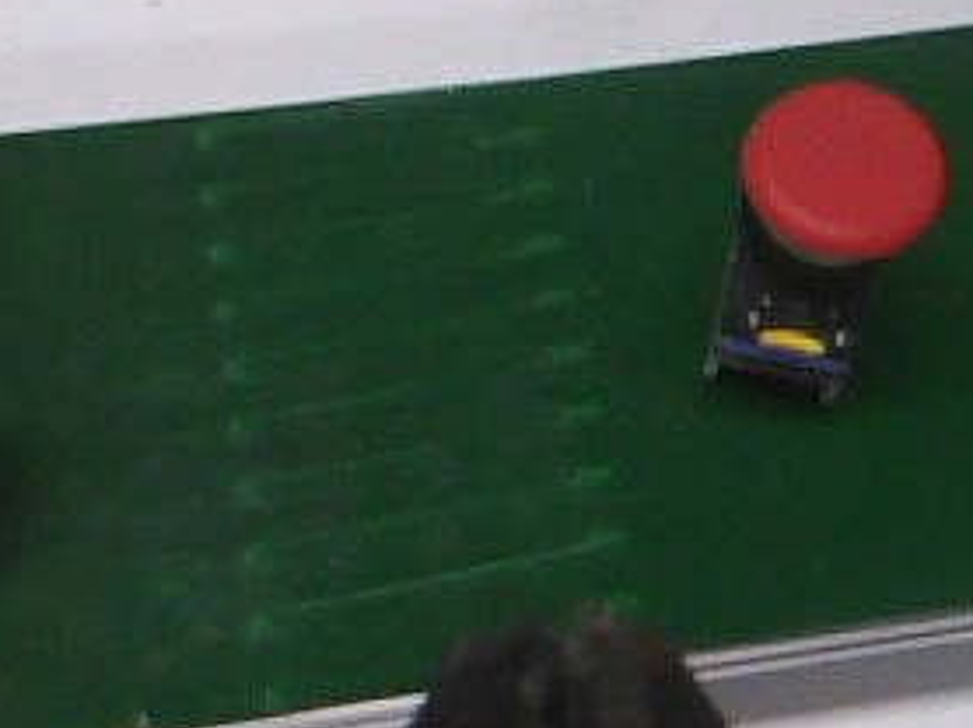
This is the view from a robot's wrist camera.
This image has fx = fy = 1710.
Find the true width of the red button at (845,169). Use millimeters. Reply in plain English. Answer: The red button at (845,169) is approximately 39 millimeters in width.
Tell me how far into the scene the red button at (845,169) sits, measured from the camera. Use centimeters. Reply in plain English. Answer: Looking through the camera, the red button at (845,169) is about 32.9 centimeters away.
